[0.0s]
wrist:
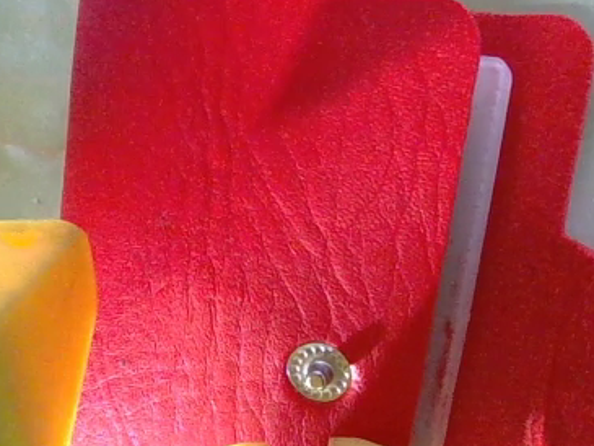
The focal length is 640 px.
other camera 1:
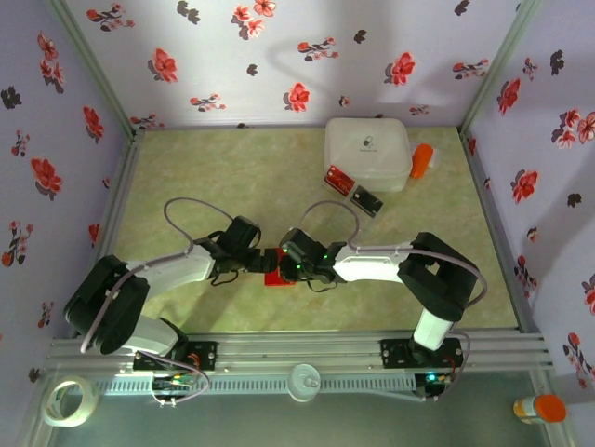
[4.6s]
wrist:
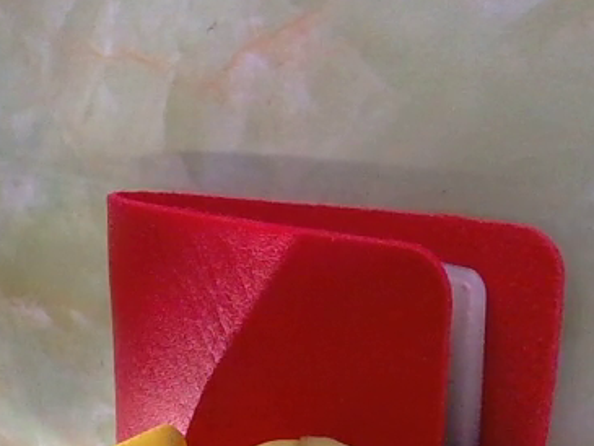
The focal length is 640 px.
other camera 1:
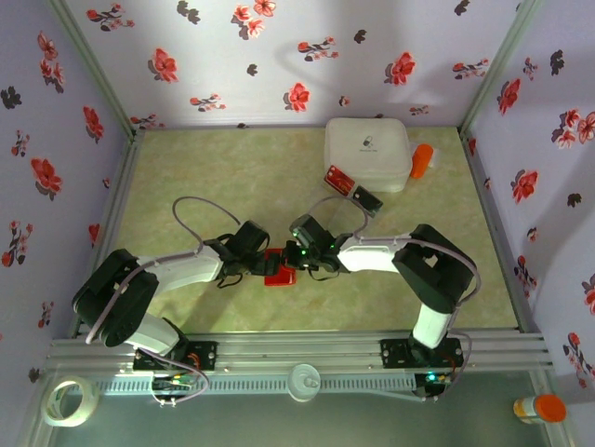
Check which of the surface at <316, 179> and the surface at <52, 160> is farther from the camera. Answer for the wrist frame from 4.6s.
the surface at <52, 160>
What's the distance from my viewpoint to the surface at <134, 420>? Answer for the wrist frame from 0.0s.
10.5 cm
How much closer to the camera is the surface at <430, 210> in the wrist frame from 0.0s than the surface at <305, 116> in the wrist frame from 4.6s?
2.4 cm
